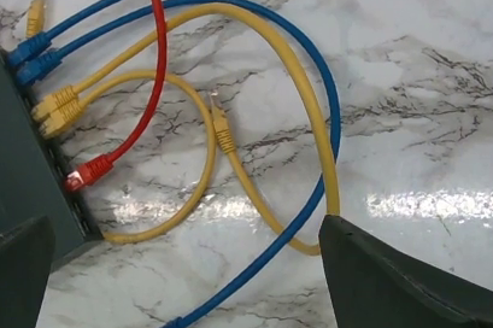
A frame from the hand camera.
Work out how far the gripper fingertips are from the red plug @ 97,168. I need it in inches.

approx. 7 inches

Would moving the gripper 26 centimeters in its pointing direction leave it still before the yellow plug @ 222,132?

no

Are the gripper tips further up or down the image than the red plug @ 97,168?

down

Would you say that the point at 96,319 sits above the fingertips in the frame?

no

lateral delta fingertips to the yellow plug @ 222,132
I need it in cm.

right: 2 centimeters

